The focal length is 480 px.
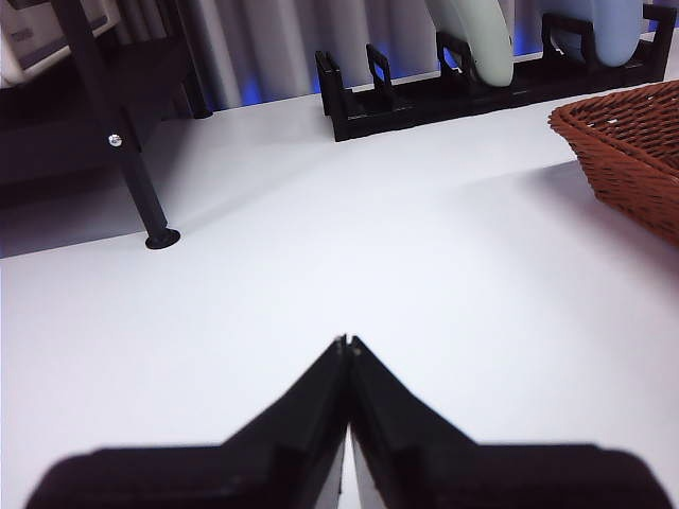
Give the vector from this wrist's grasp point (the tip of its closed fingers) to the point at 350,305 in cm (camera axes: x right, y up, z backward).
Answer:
(0.2, -0.6, -18.2)

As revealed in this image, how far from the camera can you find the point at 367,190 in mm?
449

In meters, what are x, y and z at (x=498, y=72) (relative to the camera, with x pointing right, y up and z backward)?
(0.168, 0.204, -0.540)

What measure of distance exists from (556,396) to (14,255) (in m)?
0.455

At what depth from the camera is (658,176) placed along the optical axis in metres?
0.273

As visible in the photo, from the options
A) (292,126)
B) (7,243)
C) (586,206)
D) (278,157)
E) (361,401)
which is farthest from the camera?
(292,126)

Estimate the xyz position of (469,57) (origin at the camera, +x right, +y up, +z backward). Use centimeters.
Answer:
(13.6, 22.1, -54.1)

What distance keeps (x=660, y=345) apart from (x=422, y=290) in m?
0.133

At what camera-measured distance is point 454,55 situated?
0.589m

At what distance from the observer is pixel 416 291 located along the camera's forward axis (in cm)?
31.8

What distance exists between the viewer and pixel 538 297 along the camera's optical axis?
0.297 metres

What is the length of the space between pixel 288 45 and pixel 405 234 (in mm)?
467

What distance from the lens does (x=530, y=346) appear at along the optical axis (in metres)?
0.266

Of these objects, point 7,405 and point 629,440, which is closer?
point 629,440

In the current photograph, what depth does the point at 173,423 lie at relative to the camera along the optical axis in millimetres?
256

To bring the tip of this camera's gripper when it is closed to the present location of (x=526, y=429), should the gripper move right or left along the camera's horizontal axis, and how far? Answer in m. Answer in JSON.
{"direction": "right", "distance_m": 0.083}

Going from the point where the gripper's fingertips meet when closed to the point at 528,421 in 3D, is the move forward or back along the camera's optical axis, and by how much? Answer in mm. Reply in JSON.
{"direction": "forward", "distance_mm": 96}

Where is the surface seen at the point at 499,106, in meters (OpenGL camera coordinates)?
(0.180, 0.177, -0.574)

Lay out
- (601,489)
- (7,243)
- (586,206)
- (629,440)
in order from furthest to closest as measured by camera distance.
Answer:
(7,243) > (586,206) > (629,440) > (601,489)

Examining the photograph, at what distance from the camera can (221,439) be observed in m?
0.244

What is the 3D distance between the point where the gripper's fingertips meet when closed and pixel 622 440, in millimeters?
157

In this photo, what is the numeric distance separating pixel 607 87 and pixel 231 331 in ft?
1.754

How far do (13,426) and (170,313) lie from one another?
0.107 metres

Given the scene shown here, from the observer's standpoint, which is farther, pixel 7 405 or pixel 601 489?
pixel 7 405

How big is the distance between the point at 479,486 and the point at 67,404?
291mm

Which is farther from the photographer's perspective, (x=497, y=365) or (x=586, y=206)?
(x=586, y=206)

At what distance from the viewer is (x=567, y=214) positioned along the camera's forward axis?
369mm
